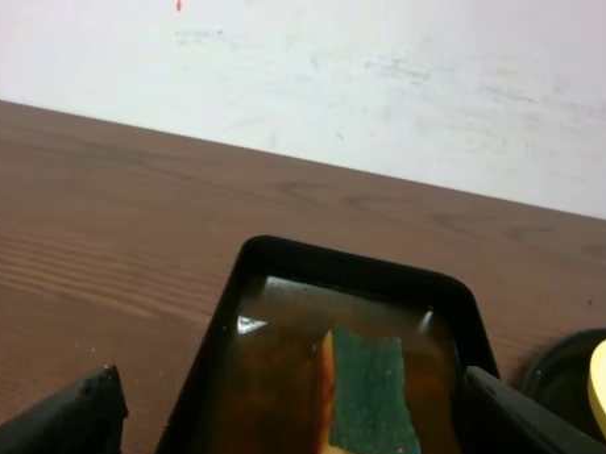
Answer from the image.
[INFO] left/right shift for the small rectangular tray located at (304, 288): 0.5 in to the right
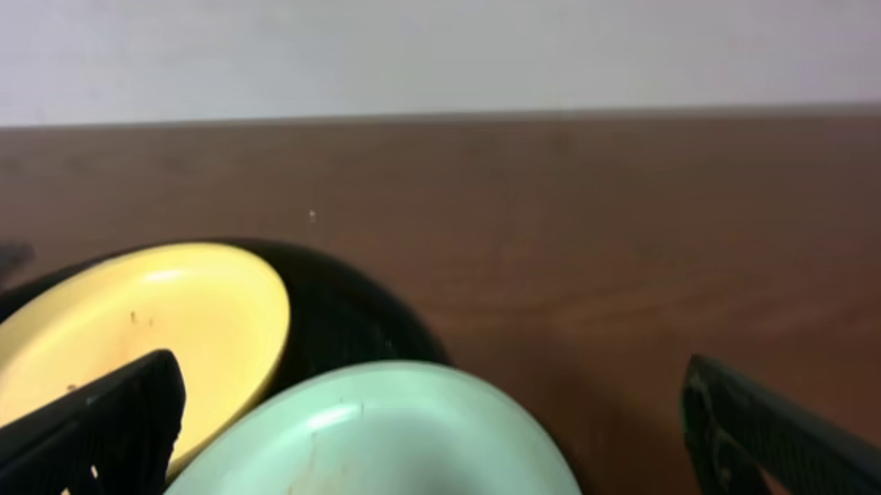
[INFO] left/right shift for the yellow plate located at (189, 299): 6.4 in to the left
